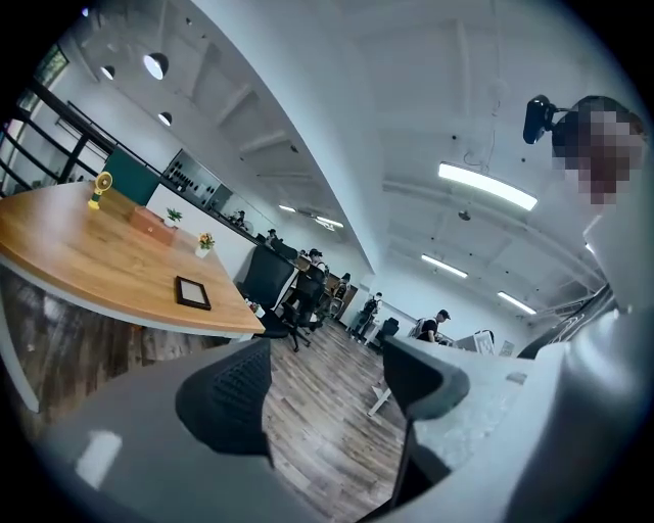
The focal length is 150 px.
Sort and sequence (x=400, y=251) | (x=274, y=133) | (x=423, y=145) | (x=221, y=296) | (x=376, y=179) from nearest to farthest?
(x=221, y=296) → (x=423, y=145) → (x=376, y=179) → (x=274, y=133) → (x=400, y=251)

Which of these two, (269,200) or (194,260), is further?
(269,200)

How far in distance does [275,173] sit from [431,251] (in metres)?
5.610

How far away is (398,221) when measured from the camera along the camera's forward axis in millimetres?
3753

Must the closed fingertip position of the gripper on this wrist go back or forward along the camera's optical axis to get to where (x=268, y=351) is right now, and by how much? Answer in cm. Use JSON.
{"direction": "back", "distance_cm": 3.1}

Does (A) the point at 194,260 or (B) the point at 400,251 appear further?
(B) the point at 400,251

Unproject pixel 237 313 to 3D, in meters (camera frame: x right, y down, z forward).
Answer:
(-0.362, 0.194, 0.542)

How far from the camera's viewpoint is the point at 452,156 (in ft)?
5.508

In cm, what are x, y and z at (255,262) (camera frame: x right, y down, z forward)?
(-71.8, -2.1, 142.7)

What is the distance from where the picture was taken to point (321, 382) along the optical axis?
1549 millimetres

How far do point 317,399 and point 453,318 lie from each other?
14.026ft

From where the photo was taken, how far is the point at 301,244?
5.933 m

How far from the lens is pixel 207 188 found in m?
4.962

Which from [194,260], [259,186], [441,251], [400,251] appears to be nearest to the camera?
[194,260]

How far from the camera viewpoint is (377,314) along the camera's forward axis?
425.7 centimetres

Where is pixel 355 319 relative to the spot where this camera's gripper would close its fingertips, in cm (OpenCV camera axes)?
(77.8, 162.2, 438.1)

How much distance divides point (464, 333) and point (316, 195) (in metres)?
6.082

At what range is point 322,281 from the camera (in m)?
1.929

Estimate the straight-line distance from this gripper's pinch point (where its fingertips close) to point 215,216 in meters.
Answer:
1.414

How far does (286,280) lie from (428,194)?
292.9 cm

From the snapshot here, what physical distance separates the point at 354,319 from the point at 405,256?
8.394ft

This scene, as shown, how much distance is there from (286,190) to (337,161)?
4.396 metres

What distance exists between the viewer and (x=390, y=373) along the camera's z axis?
7.4 cm

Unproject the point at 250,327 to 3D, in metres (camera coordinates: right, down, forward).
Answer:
(-0.293, 0.237, 0.517)

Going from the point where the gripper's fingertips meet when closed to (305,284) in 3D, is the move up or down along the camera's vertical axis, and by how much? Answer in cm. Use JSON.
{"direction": "down", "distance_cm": 22.2}

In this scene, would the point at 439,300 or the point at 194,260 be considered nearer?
the point at 194,260

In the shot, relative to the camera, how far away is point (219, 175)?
448.3cm
